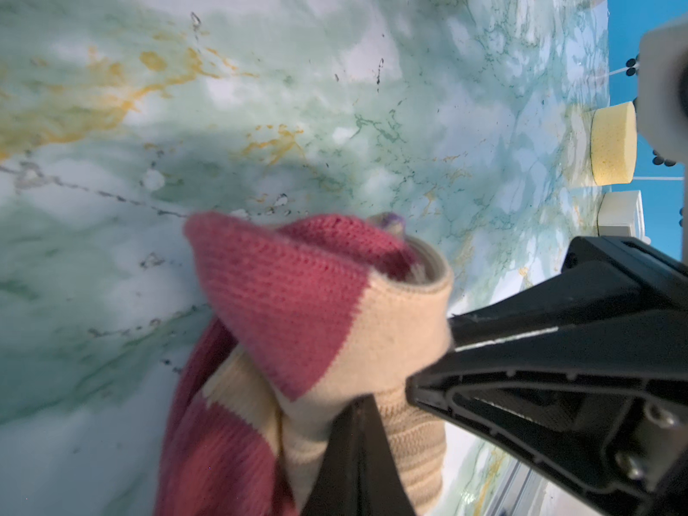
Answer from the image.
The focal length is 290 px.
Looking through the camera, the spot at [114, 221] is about 74mm away.
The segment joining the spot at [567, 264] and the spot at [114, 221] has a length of 165mm.
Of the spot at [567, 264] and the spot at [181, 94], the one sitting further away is the spot at [567, 264].
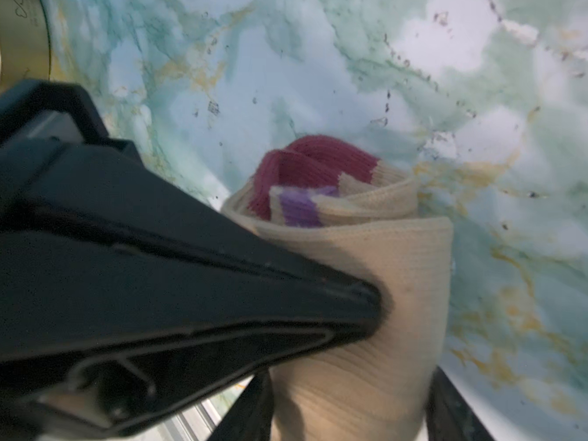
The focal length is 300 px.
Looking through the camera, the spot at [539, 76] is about 71mm away.
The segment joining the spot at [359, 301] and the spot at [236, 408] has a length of 39mm.
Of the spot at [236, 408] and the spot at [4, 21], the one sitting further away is the spot at [4, 21].
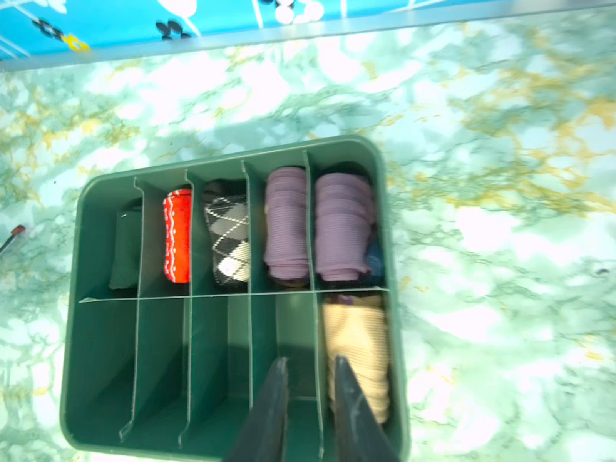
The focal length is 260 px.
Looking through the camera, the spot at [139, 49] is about 400mm away.
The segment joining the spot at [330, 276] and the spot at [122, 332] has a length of 245mm.
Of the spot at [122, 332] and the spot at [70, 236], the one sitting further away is the spot at [70, 236].
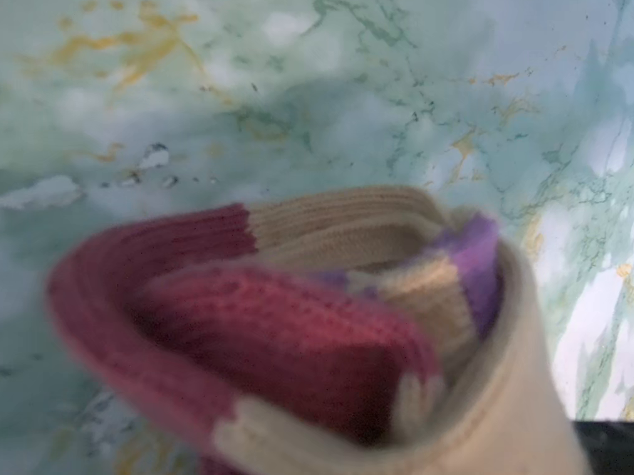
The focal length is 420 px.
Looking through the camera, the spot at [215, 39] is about 85mm away.
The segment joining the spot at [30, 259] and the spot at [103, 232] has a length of 10mm.
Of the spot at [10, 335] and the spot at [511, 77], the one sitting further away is the spot at [511, 77].
